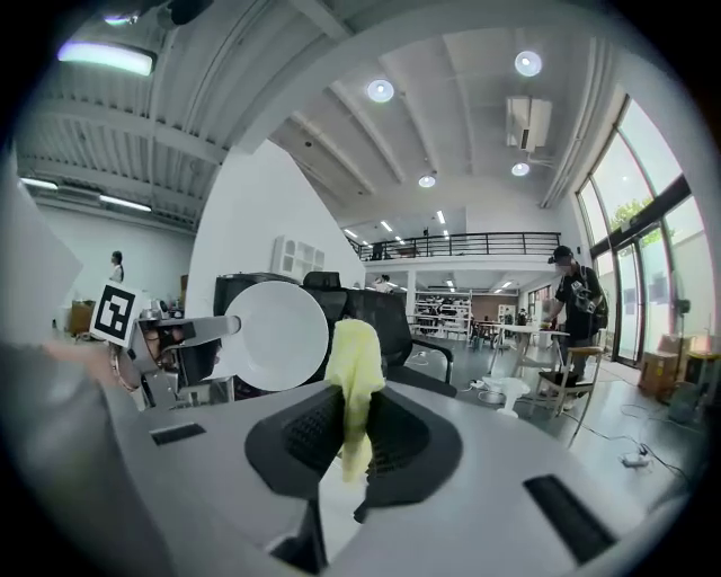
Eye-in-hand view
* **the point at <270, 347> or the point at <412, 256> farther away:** The point at <412, 256>.
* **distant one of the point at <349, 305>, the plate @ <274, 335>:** The point at <349, 305>.
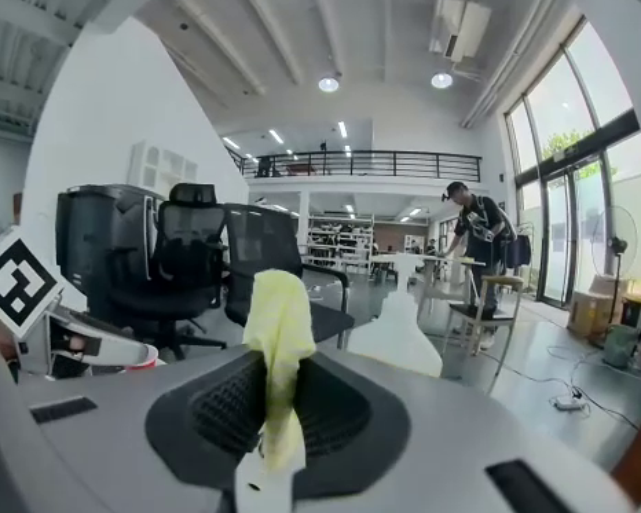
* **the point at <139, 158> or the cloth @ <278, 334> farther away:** The point at <139, 158>.
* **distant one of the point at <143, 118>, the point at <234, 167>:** The point at <234, 167>.
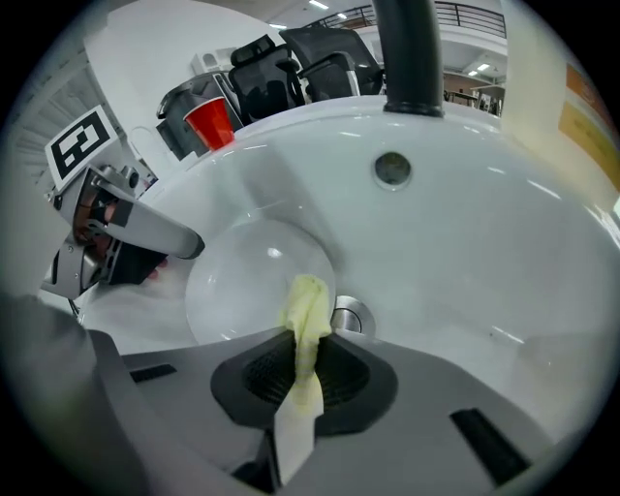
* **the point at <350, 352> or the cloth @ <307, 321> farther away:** The cloth @ <307, 321>.
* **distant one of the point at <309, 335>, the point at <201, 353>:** The point at <309, 335>.
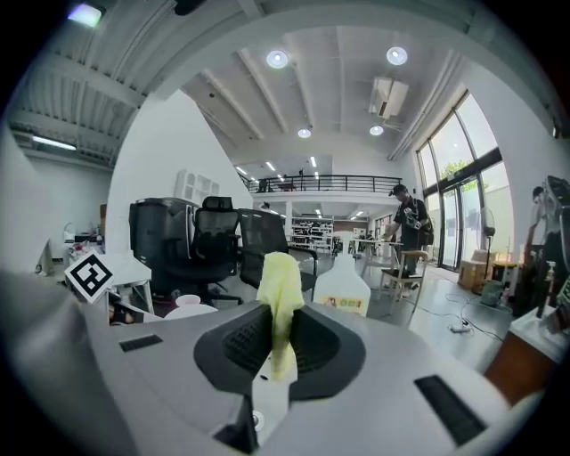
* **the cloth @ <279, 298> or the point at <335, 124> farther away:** The point at <335, 124>.
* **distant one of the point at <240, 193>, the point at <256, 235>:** The point at <240, 193>.
